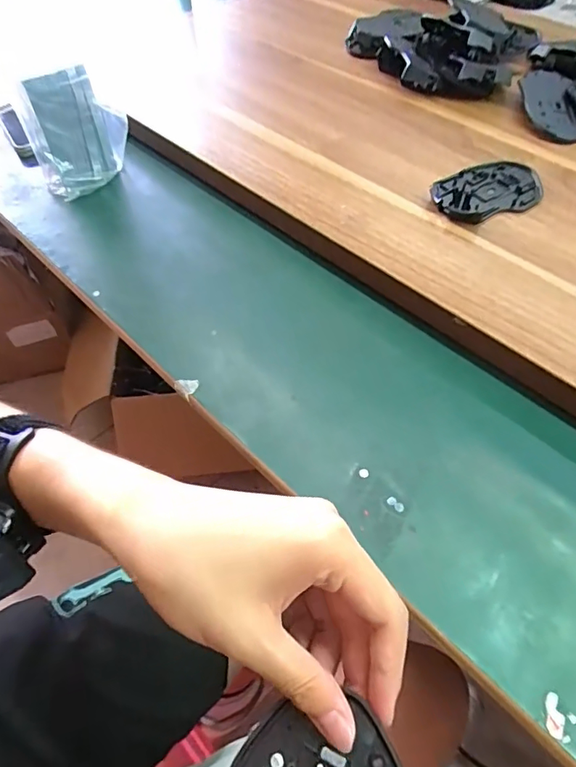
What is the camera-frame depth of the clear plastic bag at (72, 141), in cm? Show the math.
Edges: (53, 70), (100, 188)
Actual span across the view: about 13.0 cm
Span in pixels = sqrt((100 - 53)^2 + (188 - 70)^2) = 127 px
Focal length: about 490 px
Distance = focal length * actual span / span in pixels = 490 * 13.0 / 127 = 50.2 cm
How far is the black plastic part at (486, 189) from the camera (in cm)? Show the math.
Edges: (434, 205), (540, 178)
Actual span across the view: about 10.2 cm
Span in pixels = sqrt((540 - 434)^2 + (205 - 178)^2) = 109 px
Distance = focal length * actual span / span in pixels = 490 * 10.2 / 109 = 45.9 cm
